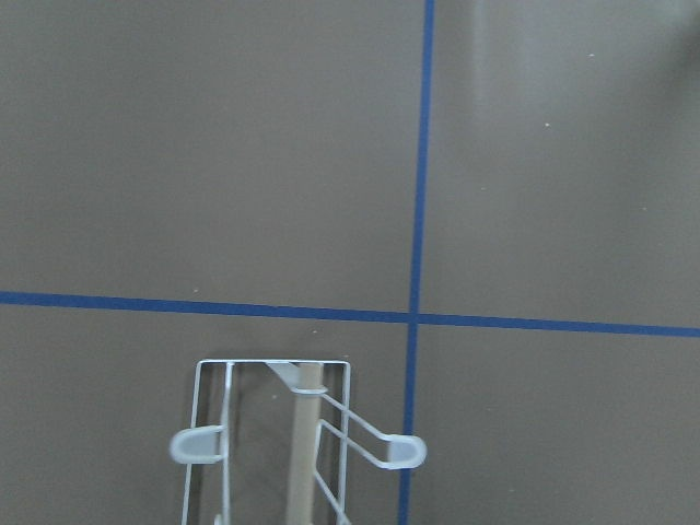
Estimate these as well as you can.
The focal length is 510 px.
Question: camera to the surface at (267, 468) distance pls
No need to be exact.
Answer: 44 cm from the camera.

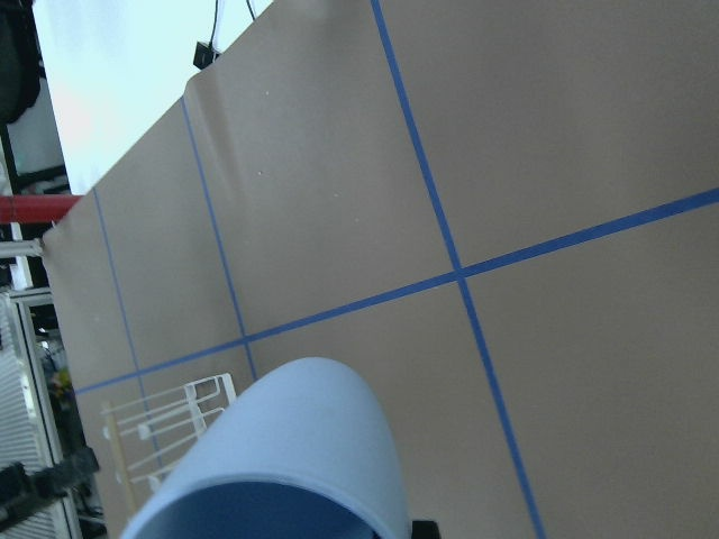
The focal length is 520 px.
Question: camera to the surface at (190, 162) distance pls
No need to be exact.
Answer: 84 cm from the camera.

